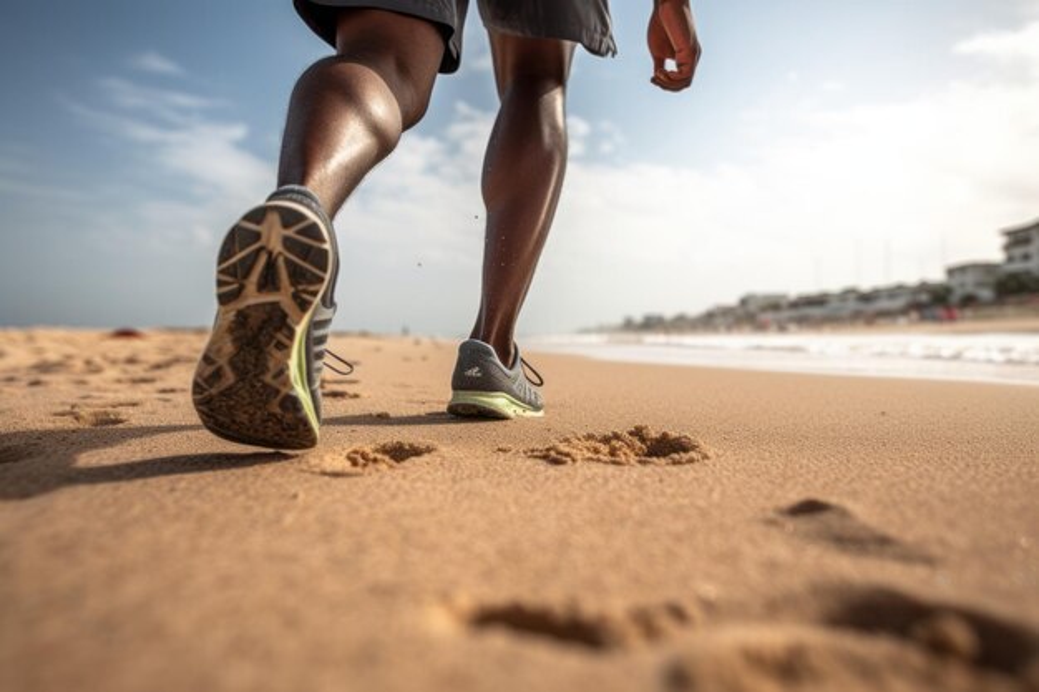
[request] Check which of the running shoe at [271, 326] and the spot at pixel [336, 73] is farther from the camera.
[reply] spot at pixel [336, 73]
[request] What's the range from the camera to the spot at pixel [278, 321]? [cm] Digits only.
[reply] 78.2
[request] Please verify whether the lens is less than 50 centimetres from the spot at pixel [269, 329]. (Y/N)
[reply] N.
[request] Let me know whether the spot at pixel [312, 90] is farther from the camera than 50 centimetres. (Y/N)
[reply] Y.
